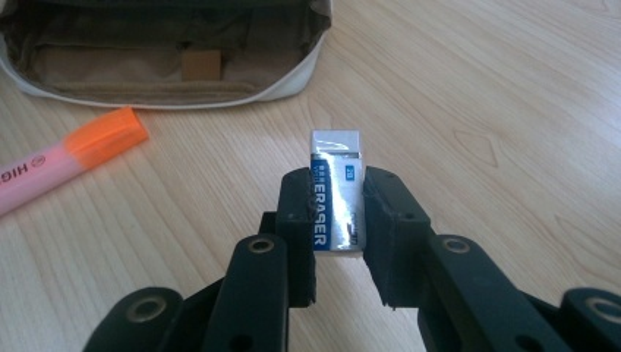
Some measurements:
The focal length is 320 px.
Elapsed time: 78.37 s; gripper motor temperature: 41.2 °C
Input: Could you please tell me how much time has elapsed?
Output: The elapsed time is 78.37 s.
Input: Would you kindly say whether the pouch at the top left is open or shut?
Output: It is open.
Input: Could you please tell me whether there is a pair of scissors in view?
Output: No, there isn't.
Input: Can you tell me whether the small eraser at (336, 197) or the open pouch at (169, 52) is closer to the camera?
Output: The small eraser
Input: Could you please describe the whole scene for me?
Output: A black two-fingered gripper is holding an eraser in a blue, white and silver wrapper above a light wood-grain surface. An orange and pink highlighter lies to the left, and a pouch with a pale rim and brownish lining is at the top left.
